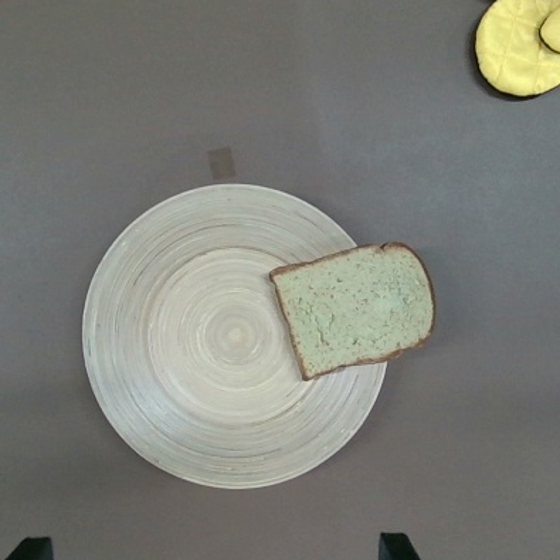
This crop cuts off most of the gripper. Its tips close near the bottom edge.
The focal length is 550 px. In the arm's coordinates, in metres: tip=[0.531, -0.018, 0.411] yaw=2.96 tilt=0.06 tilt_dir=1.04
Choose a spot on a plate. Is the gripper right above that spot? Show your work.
Plate: pixel (190, 363)
Spot straight below the gripper: (252, 341)
Offset right in the image: about -0.064 m
Offset up in the image: about -0.022 m
Image right, in the arm's axes = (cos(yaw), sin(yaw)) = (cos(2.96), sin(2.96)) = (-0.984, 0.181)
Image up, in the arm's axes = (-sin(yaw), cos(yaw)) = (-0.181, -0.984)
Move = offset right * image right + offset up * image up = -0.064 * (-0.984, 0.181) + (-0.022) * (-0.181, -0.984) = (0.067, 0.010) m
New position = tip + move = (0.531, -0.018) + (0.067, 0.010) = (0.598, -0.008) m
Distance to move = sqrt(0.067^2 + 0.010^2) = 0.068 m
Lined up (within 0.02 m)? 0.068 >= 0.02, so no
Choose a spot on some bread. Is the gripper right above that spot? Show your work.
Bread: pixel (357, 306)
Spot straight below the gripper: (252, 341)
Offset right in the image: about 0.102 m
Offset up in the image: about 0.039 m
Image right, in the arm's axes = (cos(yaw), sin(yaw)) = (cos(2.96), sin(2.96)) = (-0.984, 0.181)
Image up, in the arm's axes = (-sin(yaw), cos(yaw)) = (-0.181, -0.984)
Move = offset right * image right + offset up * image up = 0.102 * (-0.984, 0.181) + 0.039 * (-0.181, -0.984) = (-0.107, -0.020) m
New position = tip + move = (0.531, -0.018) + (-0.107, -0.020) = (0.424, -0.038) m
Distance to move = sqrt((-0.107)^2 + (-0.020)^2) = 0.109 m
Lined up (within 0.02 m)? 0.109 >= 0.02, so no
